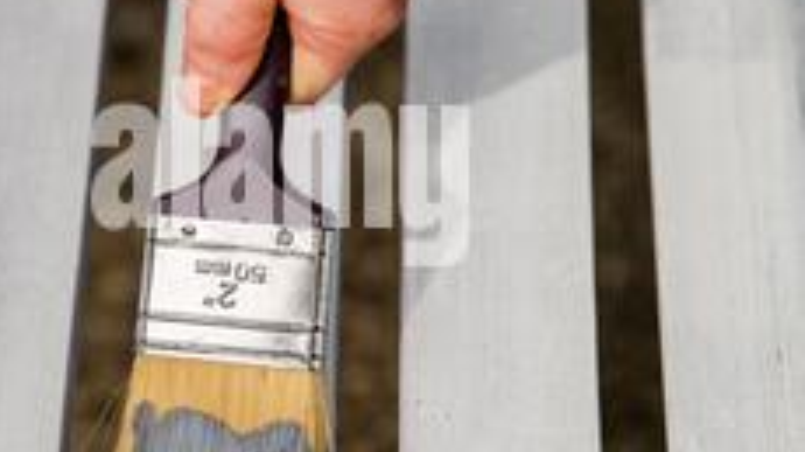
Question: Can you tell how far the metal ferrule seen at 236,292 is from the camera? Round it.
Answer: 79 cm

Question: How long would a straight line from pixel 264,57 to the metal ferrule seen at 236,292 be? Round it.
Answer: 7 cm

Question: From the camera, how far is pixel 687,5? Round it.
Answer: 86 cm

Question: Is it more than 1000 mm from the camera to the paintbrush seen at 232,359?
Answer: No

